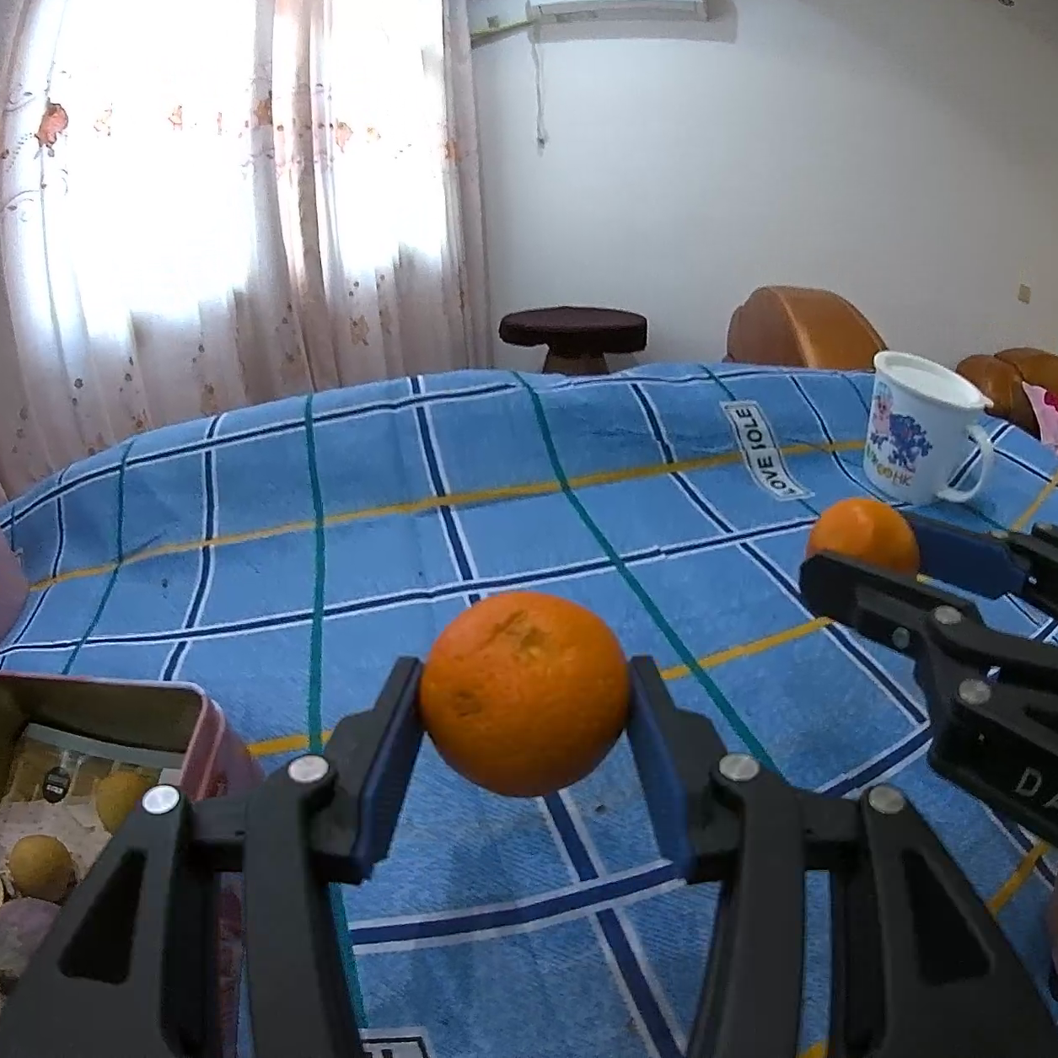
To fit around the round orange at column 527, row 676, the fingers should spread 43 millimeters.
